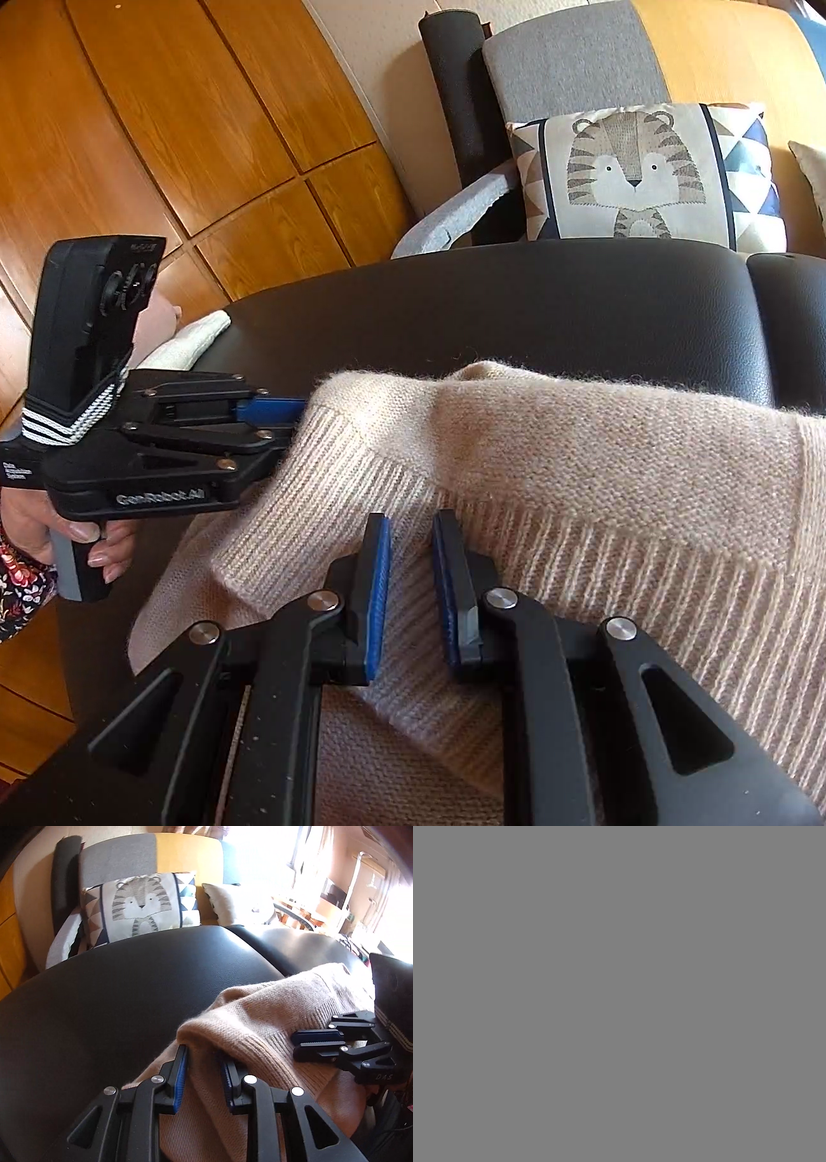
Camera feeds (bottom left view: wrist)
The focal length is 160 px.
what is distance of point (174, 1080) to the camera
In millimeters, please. 78 millimeters
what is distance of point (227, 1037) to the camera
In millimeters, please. 105 millimeters
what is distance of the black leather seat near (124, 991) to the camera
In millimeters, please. 179 millimeters
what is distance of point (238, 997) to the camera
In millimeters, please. 160 millimeters
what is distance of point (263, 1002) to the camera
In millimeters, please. 143 millimeters
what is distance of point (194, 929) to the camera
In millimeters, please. 300 millimeters
